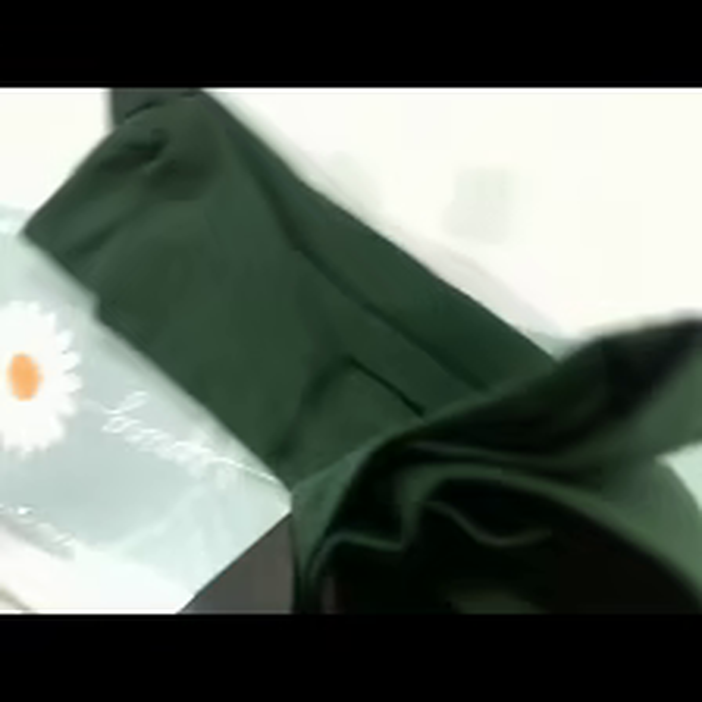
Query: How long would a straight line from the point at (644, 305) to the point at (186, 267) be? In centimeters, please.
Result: approx. 28.1 centimeters
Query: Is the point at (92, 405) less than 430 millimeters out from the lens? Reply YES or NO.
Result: NO
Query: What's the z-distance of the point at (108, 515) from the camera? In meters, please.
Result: approx. 0.556 meters
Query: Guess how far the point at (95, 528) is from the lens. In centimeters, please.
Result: approx. 56.4 centimeters
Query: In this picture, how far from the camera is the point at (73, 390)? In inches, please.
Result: approx. 22.0 inches
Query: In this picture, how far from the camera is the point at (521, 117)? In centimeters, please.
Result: approx. 38.6 centimeters
